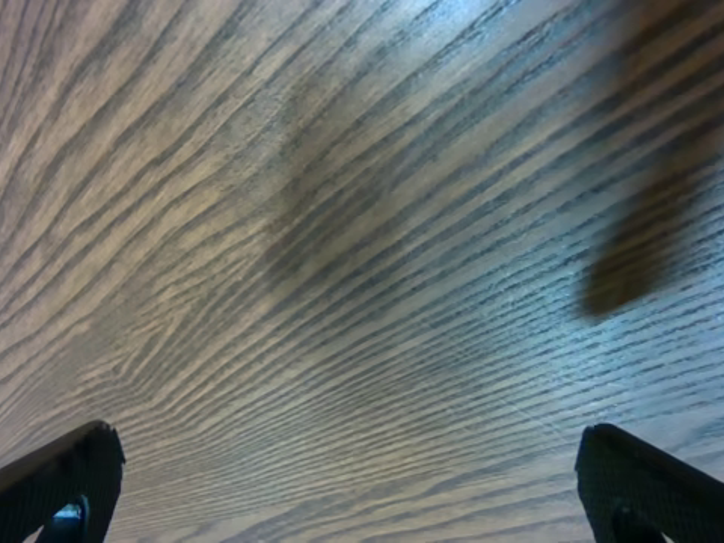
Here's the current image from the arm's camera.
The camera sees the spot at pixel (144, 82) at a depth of 4.5 in.
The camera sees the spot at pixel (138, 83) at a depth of 4.5 in.
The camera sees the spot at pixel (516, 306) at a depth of 4.5 in.
